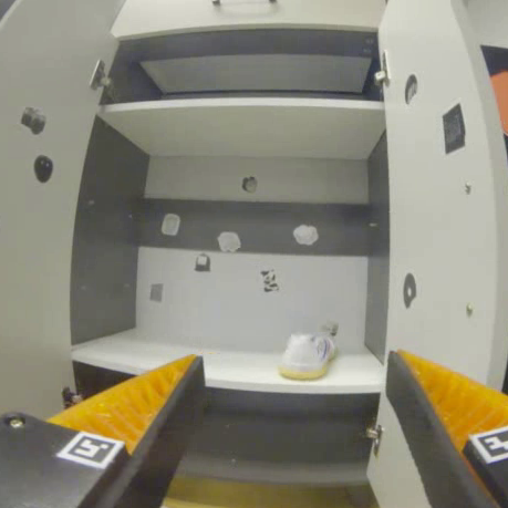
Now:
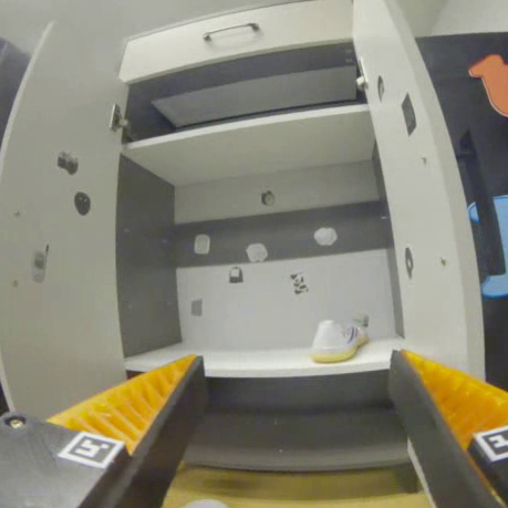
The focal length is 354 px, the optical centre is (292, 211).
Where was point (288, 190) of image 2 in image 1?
[272, 179]
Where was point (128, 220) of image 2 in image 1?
[94, 192]
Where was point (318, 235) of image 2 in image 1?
[297, 232]
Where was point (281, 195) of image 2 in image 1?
[265, 183]
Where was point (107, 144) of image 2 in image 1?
[85, 104]
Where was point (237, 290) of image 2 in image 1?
[202, 279]
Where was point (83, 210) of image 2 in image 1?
[43, 177]
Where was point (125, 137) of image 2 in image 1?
[105, 98]
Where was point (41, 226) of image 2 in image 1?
out of view
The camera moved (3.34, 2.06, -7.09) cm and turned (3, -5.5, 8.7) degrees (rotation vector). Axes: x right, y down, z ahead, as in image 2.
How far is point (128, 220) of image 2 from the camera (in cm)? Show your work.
Same point in image 1: (94, 192)
Lens distortion: too large to triangulate
Depth: about 68.2 cm
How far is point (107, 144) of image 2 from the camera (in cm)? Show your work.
Same point in image 1: (85, 104)
Lens distortion: too large to triangulate
Depth: about 61.1 cm
